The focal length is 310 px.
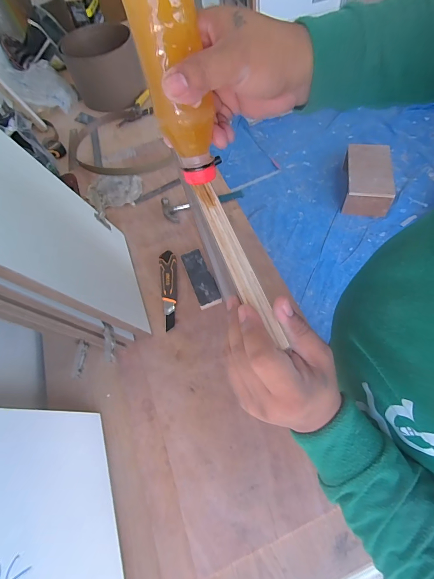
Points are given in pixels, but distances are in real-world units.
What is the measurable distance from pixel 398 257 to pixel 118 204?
897mm

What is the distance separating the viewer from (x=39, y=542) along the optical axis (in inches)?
20.63

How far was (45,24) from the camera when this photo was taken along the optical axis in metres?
1.374

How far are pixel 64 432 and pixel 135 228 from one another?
0.559 meters

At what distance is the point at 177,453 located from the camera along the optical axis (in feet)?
2.039

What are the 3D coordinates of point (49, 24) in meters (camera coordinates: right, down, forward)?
(-0.722, -1.157, 1.383)

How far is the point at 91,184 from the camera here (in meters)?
1.037

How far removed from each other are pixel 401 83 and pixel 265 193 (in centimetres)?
159.5

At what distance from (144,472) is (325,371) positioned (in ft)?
1.725

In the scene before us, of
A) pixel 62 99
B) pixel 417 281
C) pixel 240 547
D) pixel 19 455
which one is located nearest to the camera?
pixel 417 281

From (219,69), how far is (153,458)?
648mm

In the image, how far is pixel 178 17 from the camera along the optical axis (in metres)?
0.227

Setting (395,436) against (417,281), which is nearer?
(417,281)

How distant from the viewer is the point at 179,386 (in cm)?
68.9

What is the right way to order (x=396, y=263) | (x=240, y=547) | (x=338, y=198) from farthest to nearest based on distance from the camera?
(x=338, y=198), (x=240, y=547), (x=396, y=263)

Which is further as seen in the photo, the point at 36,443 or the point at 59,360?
the point at 59,360

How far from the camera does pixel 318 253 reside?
1.540 meters

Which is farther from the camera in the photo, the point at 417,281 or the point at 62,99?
the point at 62,99

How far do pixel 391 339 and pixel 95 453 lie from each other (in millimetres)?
641

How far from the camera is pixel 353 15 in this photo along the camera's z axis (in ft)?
0.793

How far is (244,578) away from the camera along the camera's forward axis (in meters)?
0.514

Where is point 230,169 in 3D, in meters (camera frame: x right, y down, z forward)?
(0.090, -0.736, 1.865)

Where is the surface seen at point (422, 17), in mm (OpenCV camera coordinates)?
(168, -221, 236)
